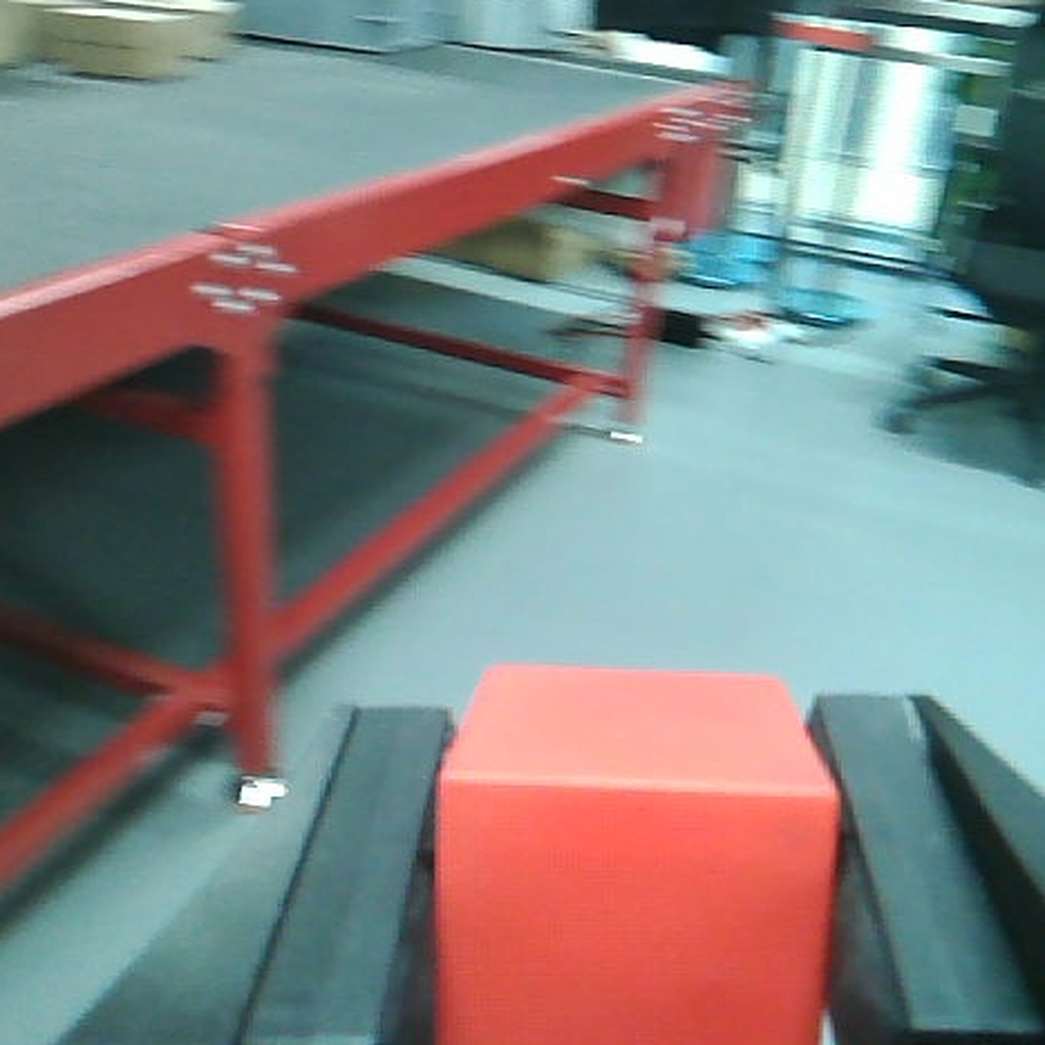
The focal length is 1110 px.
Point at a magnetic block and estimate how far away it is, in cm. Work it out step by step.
Location: (641, 817)
Edge pixels: (437, 857), (833, 857)
Apparent span = 833 - 437 = 396 px
Real span ~ 3.4 cm
Depth = focal length * real span / apparent span = 1110 * 3.4 / 396 = 9.5 cm
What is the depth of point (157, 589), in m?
1.90
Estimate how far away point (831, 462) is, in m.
2.57
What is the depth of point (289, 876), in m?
0.09
